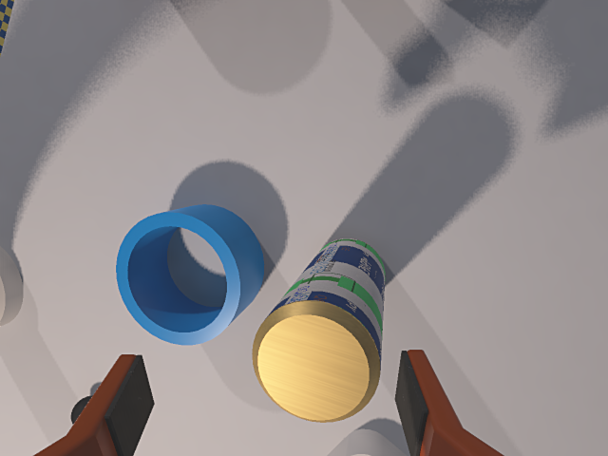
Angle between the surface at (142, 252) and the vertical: 0°
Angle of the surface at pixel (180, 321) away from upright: 0°
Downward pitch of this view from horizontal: 74°
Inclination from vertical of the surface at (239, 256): 0°
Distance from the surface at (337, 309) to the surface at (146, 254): 7 inches
